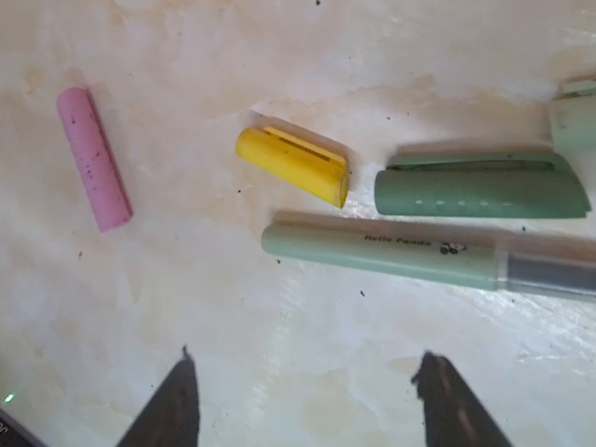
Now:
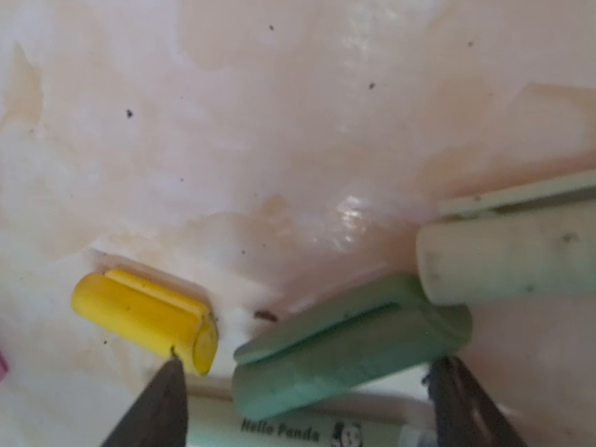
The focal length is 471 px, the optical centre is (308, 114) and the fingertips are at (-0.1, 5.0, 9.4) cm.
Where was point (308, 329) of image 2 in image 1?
[441, 168]
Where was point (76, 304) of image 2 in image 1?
[240, 148]
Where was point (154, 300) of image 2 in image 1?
[306, 150]
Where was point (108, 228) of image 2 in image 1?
[271, 94]
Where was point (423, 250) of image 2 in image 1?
[555, 111]
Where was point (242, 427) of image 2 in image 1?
[365, 238]
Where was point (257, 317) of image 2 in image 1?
[389, 169]
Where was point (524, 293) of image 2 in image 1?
out of view
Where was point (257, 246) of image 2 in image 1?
[401, 113]
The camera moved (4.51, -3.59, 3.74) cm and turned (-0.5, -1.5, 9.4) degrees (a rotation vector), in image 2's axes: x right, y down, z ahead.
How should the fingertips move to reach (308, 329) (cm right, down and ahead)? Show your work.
In image 1: (441, 168)
Lens distortion: small
Corrected for the turn = (441, 168) rotated by (0.5, 1.5, -9.4) degrees = (461, 141)
Parallax in y = 141 - 329 = -188 px
Pixels from centre = 141 - 114 = 27 px
Depth = (focal length * move down - pixels from centre * move ahead) / parallax = (471 * (-3.59) - 27 * 3.74) / (-188) = (-1690.89 - 100.98) / (-188) = -1791.87 / (-188) = 9.5 cm
Right of the camera ≈ 0.0 cm
Down from the camera ≈ 4.1 cm
Offset = (right, down, depth) - fingertips = (0.0, 4.1, 9.5) - (-0.1, 5.0, 9.4) = (0.1, -0.9, 0.1) cm
Between the fingers? maybe
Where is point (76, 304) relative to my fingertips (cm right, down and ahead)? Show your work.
In image 1: (240, 148)
Lens distortion: small
Corrected for the turn = (240, 148) rotated by (0.5, 1.5, -9.4) degrees = (259, 153)
Parallax in x = 259 - 76 = 183 px
Pixels from centre = 259 - 308 = -49 px
Depth = (focal length * move right - pixels from centre * move ahead) / parallax = (471 * 4.51 - (-49) * 3.74) / 183 = (2124.21 - (-183.26)) / 183 = 2307.47 / 183 = 12.6 cm
Right of the camera ≈ -6.2 cm
Down from the camera ≈ 4.8 cm
Offset = (right, down, depth) - fingertips = (-6.2, 4.8, 12.6) - (-0.1, 5.0, 9.4) = (-6.1, -0.2, 3.2) cm
Between the fingers? no
